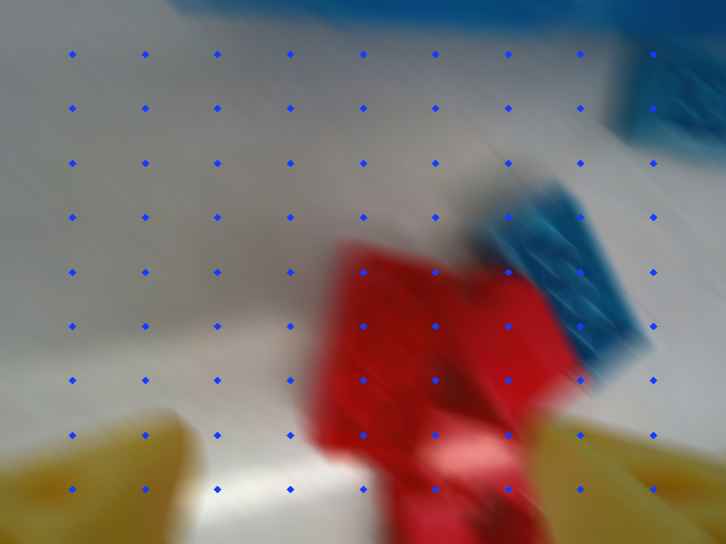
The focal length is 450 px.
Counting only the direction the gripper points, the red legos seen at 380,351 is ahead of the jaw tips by 46 mm.
